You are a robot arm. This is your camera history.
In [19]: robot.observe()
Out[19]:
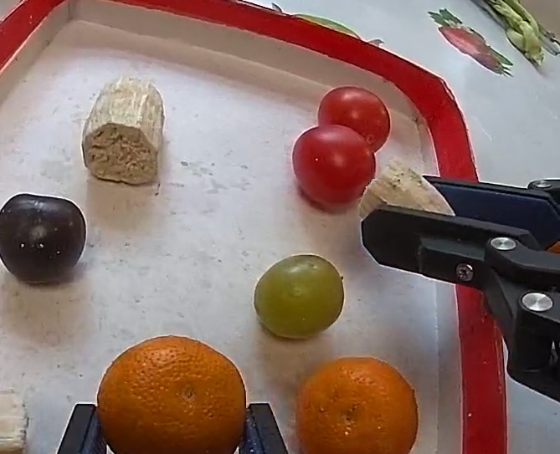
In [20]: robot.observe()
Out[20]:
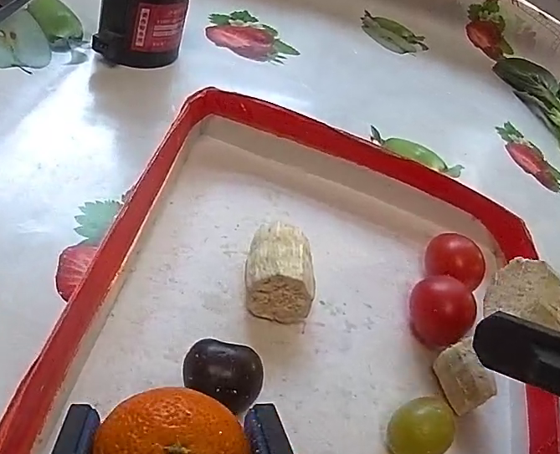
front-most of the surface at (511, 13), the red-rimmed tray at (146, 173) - the red-rimmed tray at (146, 173)
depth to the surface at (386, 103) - 390 millimeters
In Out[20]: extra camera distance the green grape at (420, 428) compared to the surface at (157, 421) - 82 millimeters
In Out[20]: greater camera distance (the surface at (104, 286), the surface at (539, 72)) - the surface at (539, 72)
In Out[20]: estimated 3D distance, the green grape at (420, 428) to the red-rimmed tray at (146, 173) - 146 millimeters
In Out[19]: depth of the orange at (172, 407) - 100 millimeters
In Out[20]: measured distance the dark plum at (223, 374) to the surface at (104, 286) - 54 millimeters
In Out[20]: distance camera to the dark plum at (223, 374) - 164 millimeters
